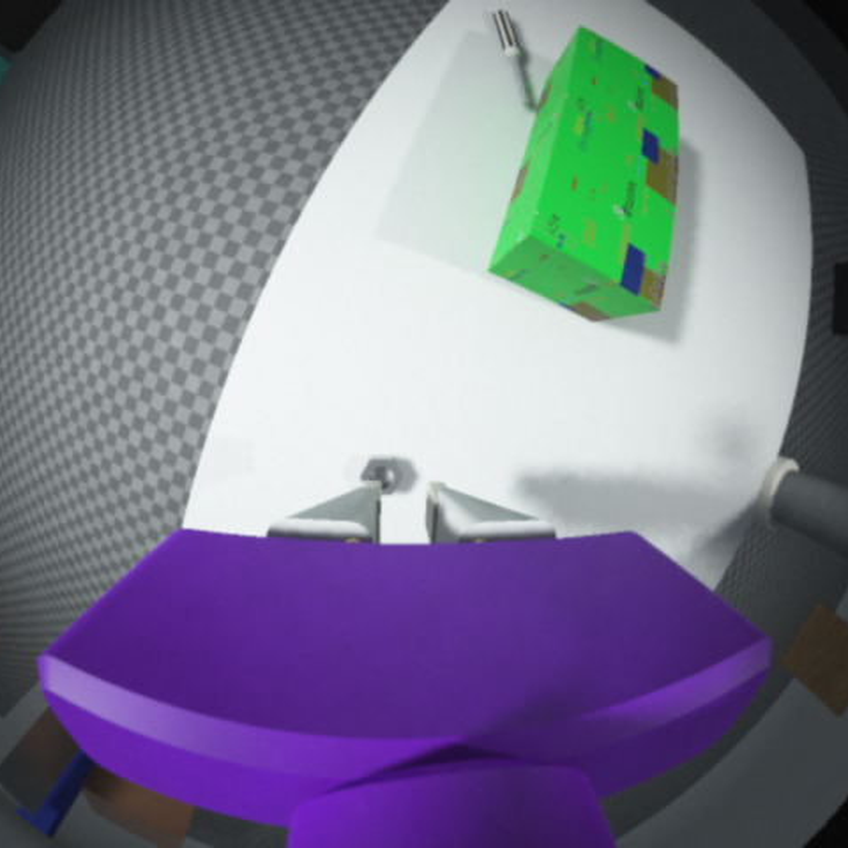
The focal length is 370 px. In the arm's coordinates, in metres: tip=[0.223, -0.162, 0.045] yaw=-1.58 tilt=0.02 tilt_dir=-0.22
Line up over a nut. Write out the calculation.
Nut: pixel (384, 461)
Spot straight below the gripper: (395, 451)
Offset right in the picture ≈ -0.008 m
Offset up in the picture ≈ -0.004 m
Picture right, in the arm's axes = (cos(yaw), sin(yaw)) = (cos(-1.58), sin(-1.58)) = (-0.009, -1.000)
Picture up, in the arm's axes = (-sin(yaw), cos(yaw)) = (1.000, -0.009)
Move = offset right × picture right + offset up × picture up = -0.008 × (-0.009, -1.000) + (-0.004) × (1.000, -0.009) = (-0.004, 0.008) m
Target = tip + move = (0.223, -0.162) + (-0.004, 0.008) = (0.219, -0.154) m
Length of the move = √((-0.004)² + 0.008²) = 0.009 m
Lined up before the move (within 0.02 m)? 0.009 < 0.02, so yes
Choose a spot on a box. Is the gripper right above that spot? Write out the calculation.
Box: pixel (596, 186)
Spot straight below the gripper: (395, 451)
Offset right in the picture ≈ 0.106 m
Offset up in the picture ≈ 0.170 m
Picture right, in the arm's axes = (cos(yaw), sin(yaw)) = (cos(-1.58), sin(-1.58)) = (-0.009, -1.000)
Picture up, in the arm's axes = (-sin(yaw), cos(yaw)) = (1.000, -0.009)
Move = offset right × picture right + offset up × picture up = 0.106 × (-0.009, -1.000) + 0.170 × (1.000, -0.009) = (0.169, -0.108) m
Target = tip + move = (0.223, -0.162) + (0.169, -0.108) = (0.392, -0.270) m
Length of the move = √(0.169² + (-0.108)²) = 0.201 m
Lined up (within 0.02 m)? 0.201 ≥ 0.02, so no
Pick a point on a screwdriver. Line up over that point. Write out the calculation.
Screwdriver: pixel (511, 50)
Spot straight below the gripper: (395, 451)
Offset right in the picture ≈ 0.095 m
Offset up in the picture ≈ 0.357 m
Picture right, in the arm's axes = (cos(yaw), sin(yaw)) = (cos(-1.58), sin(-1.58)) = (-0.009, -1.000)
Picture up, in the arm's axes = (-sin(yaw), cos(yaw)) = (1.000, -0.009)
Move = offset right × picture right + offset up × picture up = 0.095 × (-0.009, -1.000) + 0.357 × (1.000, -0.009) = (0.356, -0.098) m
Target = tip + move = (0.223, -0.162) + (0.356, -0.098) = (0.579, -0.260) m
Length of the move = √(0.356² + (-0.098)²) = 0.369 m
Lined up before the move (within 0.02 m)? 0.369 ≥ 0.02, so no
